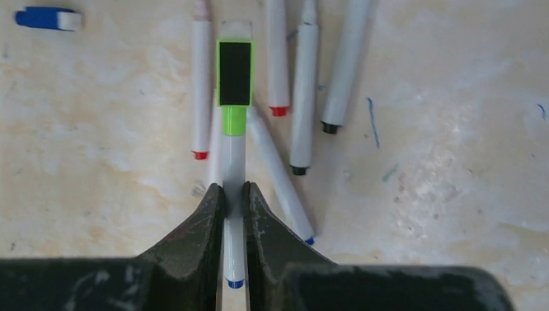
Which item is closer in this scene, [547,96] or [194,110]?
[547,96]

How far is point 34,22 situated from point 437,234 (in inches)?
9.48

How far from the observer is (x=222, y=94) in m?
0.125

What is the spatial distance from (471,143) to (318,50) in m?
0.080

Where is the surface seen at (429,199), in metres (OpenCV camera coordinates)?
(0.073, 0.020, 0.175)

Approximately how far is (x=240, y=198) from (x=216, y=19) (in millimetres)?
97

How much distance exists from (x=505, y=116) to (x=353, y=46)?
7.1cm

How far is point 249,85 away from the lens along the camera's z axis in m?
0.125

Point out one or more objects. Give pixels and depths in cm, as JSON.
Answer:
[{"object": "green cap", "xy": [234, 86], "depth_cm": 12.4}, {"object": "pen", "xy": [232, 164], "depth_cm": 13.6}]

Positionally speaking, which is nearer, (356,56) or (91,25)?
(356,56)

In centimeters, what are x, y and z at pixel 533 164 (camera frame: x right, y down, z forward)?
(11.1, 0.4, 16.1)

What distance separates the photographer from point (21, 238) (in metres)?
0.251

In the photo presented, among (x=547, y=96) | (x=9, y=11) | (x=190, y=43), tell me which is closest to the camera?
(x=547, y=96)

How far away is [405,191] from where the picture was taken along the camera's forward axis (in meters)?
0.176

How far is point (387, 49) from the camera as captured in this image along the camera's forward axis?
0.162 m

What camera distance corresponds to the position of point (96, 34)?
0.193m

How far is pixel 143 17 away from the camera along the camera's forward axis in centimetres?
18.3

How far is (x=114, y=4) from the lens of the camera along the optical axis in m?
0.185
